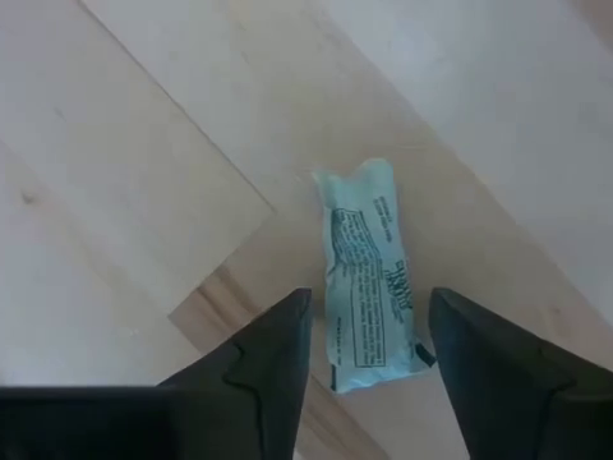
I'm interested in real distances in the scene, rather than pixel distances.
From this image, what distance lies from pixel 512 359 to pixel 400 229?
0.132ft

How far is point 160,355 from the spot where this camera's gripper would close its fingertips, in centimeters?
5.7

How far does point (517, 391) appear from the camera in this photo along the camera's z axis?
64mm

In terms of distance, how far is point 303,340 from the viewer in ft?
0.293

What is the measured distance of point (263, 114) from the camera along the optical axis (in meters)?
0.098

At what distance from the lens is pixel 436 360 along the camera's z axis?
99 mm

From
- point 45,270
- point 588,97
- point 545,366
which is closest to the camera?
point 545,366

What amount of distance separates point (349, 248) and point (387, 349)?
0.026m

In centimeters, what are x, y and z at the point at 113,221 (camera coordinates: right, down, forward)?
(-4.8, -0.2, 10.6)

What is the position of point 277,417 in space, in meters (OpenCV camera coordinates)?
(-0.005, 0.032, 0.070)

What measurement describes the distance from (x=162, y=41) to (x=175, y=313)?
6.6 centimetres

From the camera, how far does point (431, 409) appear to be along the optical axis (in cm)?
10.1

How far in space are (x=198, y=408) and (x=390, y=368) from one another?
6.7cm

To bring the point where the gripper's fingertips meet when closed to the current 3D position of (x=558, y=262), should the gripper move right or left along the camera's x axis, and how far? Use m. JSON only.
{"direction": "right", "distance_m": 0.041}

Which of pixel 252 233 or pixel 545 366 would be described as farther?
pixel 252 233

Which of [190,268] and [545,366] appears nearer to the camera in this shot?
[545,366]

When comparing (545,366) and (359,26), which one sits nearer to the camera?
(545,366)

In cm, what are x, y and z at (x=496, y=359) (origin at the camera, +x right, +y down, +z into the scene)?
(3.3, 2.3, 7.0)

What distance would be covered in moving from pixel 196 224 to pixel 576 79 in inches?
3.71

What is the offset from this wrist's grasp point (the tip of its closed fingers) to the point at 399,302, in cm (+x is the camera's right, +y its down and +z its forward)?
(0.4, -0.2, -1.1)

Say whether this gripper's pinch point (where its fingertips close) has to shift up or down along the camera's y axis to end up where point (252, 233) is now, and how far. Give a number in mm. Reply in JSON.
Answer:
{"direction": "up", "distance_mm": 18}

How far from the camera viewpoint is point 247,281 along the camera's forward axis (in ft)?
0.338

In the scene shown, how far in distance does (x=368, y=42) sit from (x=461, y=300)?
0.206 feet

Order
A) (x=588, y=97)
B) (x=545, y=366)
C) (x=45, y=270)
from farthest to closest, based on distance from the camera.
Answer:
(x=45, y=270), (x=588, y=97), (x=545, y=366)

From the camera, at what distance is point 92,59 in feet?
0.333

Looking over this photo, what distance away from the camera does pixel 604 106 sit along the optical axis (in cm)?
8.8

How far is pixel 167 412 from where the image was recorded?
0.036 m
